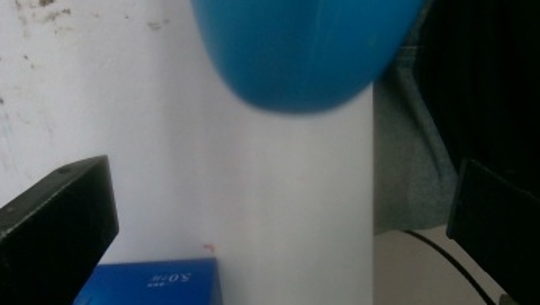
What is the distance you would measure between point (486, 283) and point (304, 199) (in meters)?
1.11

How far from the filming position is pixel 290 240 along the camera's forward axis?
0.983ft

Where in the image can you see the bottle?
[307, 38]

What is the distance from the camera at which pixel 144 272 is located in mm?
280

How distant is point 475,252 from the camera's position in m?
0.09

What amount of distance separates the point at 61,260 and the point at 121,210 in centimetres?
23.0

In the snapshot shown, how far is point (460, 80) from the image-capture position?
319 mm

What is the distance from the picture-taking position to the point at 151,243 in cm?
29.1

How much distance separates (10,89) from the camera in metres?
0.25

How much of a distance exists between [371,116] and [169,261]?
211 mm

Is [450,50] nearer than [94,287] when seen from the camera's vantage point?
No

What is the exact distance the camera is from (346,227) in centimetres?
30.0

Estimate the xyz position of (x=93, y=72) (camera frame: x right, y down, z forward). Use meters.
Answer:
(-0.136, -0.061, 0.253)

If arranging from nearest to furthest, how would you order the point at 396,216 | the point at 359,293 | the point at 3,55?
the point at 3,55
the point at 359,293
the point at 396,216

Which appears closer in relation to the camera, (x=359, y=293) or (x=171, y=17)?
(x=171, y=17)

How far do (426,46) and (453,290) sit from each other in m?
1.02

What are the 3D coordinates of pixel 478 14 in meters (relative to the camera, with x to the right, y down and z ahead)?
(0.175, -0.116, 0.298)

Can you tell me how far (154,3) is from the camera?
0.800ft
